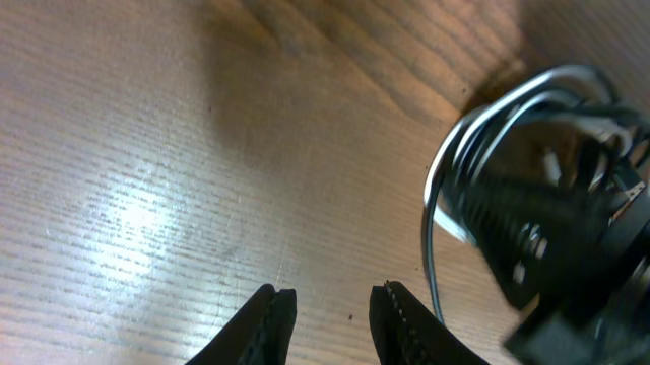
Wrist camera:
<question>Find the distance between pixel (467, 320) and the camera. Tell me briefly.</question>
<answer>Estimated at 25.6cm.</answer>
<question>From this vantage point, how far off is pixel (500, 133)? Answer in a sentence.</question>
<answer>It's about 20.5cm away.</answer>
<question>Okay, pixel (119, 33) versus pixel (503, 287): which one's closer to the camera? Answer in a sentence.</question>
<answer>That would be pixel (119, 33).</answer>
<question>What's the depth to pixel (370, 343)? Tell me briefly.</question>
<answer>Somewhere near 23.1cm.</answer>
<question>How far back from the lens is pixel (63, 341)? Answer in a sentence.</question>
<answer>The camera is 16.6cm from pixel (63, 341).</answer>
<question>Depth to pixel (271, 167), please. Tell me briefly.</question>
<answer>Around 17.5cm.</answer>
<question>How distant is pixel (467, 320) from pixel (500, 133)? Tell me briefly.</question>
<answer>About 14.8cm apart.</answer>
